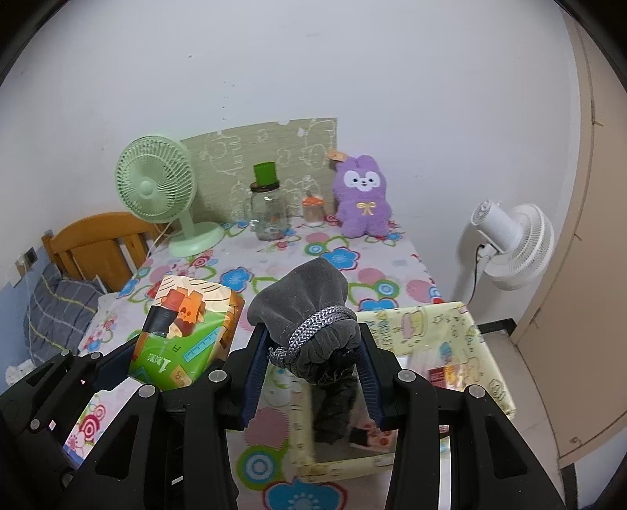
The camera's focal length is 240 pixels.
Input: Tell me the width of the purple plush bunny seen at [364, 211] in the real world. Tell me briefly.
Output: The estimated width of the purple plush bunny seen at [364, 211] is 11.9 centimeters.
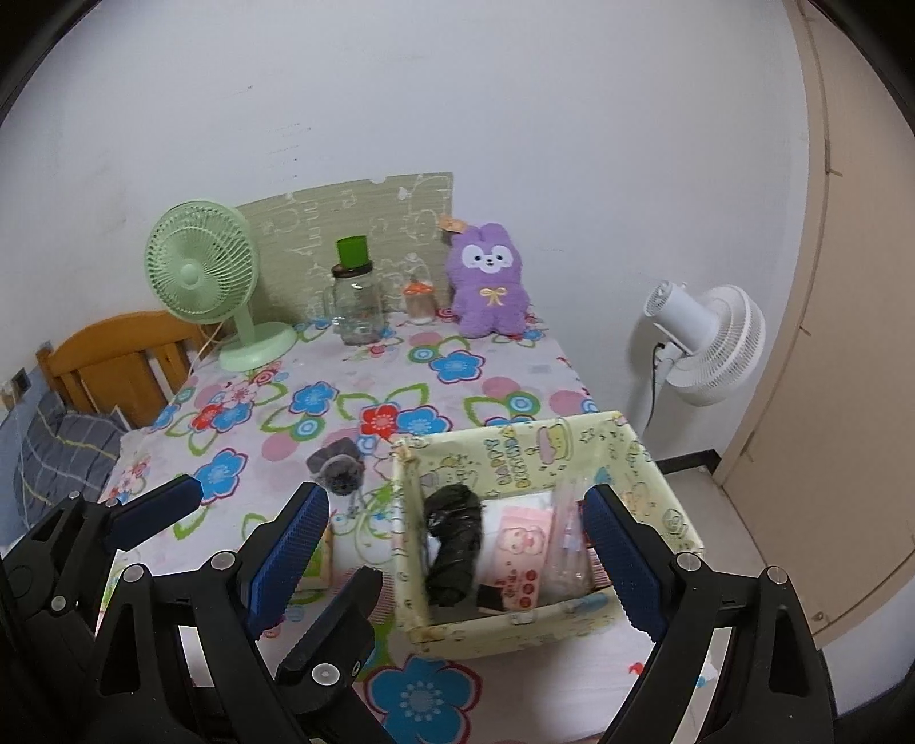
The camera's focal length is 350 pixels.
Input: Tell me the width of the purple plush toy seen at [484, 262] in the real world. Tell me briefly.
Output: The estimated width of the purple plush toy seen at [484, 262] is 12.1 centimeters.
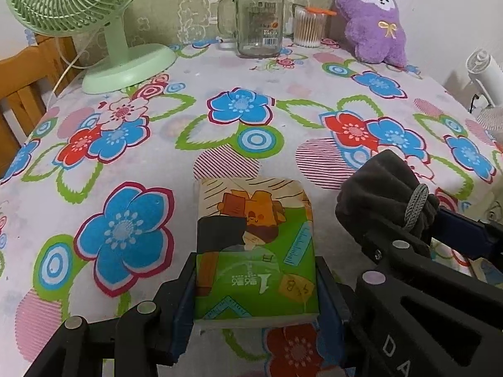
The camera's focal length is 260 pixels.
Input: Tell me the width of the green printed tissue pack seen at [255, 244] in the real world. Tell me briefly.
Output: The estimated width of the green printed tissue pack seen at [255, 244] is 5.1 centimeters.
